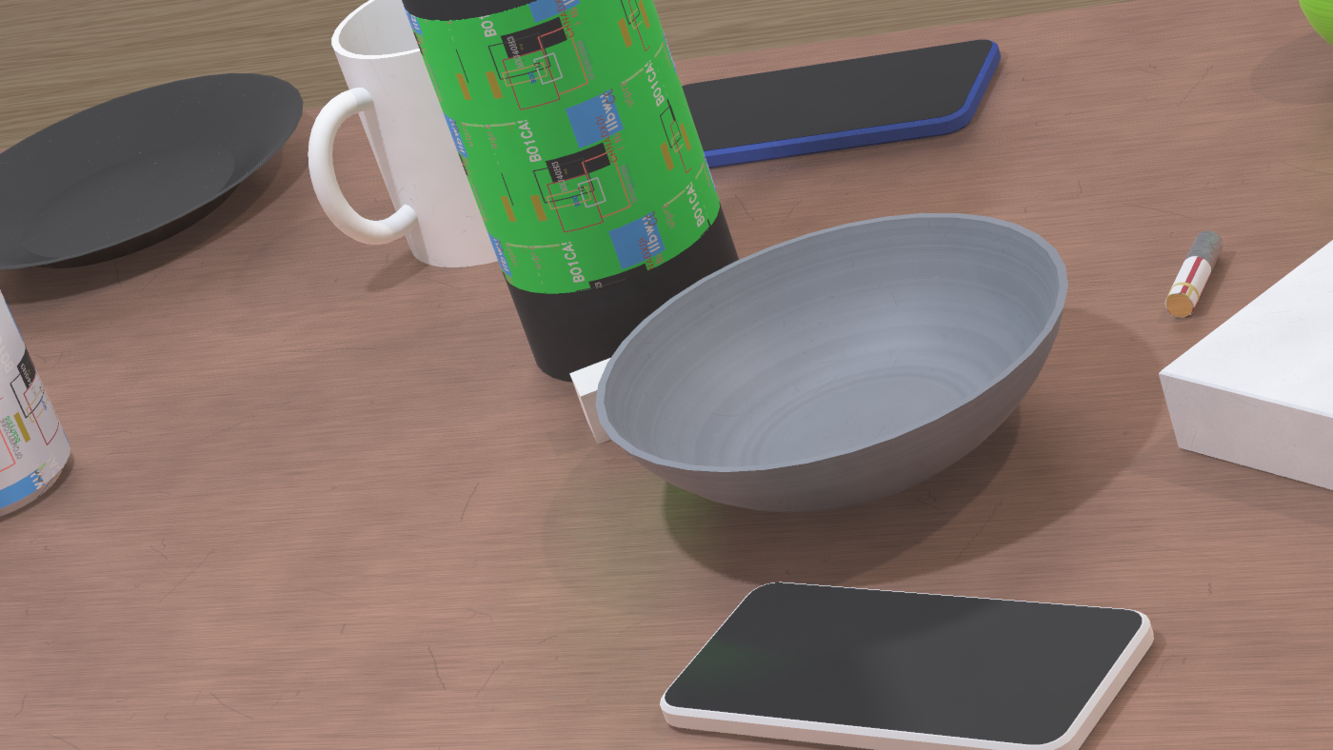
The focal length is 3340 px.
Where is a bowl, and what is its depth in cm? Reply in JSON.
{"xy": [838, 362], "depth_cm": 120.8}
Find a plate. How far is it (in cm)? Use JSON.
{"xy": [138, 167], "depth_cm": 160.5}
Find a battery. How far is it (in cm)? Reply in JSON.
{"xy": [1194, 274], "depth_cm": 118.0}
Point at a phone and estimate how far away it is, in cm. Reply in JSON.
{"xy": [908, 670], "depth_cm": 102.0}
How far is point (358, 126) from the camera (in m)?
1.577
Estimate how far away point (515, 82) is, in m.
1.209
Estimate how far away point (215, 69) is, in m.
4.327
